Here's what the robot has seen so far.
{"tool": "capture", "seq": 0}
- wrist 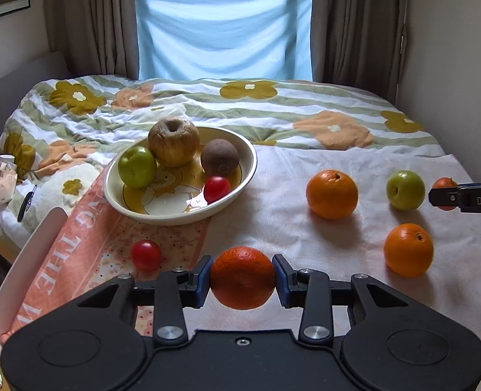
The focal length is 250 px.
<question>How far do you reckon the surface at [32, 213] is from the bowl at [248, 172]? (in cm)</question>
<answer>The distance is about 67.7 cm.</answer>
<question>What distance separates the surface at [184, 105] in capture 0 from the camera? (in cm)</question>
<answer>96.0 cm or so.</answer>
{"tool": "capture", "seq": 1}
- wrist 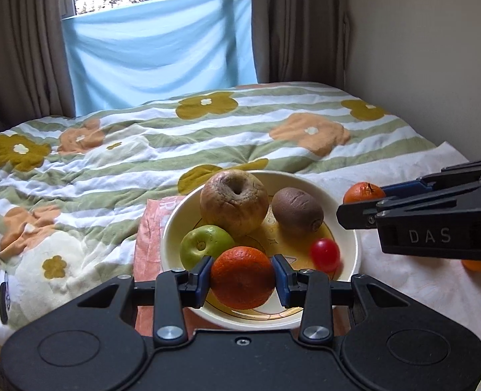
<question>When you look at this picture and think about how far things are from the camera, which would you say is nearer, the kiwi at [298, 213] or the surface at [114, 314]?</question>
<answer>The surface at [114, 314] sits closer.</answer>
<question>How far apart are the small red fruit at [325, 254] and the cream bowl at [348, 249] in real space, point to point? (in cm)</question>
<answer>I get 2.7 cm.</answer>
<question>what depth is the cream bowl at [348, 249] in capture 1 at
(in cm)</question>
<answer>Roughly 22.6 cm.</answer>
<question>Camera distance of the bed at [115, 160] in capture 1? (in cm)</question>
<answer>About 77.2 cm from the camera.</answer>
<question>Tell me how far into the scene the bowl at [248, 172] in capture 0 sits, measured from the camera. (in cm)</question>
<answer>Maybe 29.8 cm.</answer>
